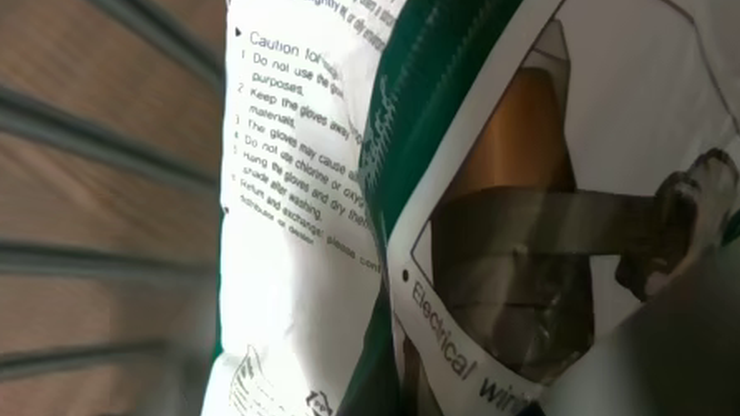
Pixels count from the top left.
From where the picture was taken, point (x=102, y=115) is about 150 mm away.
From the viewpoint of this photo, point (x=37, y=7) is 119 mm away.
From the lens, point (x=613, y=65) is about 70 mm away.
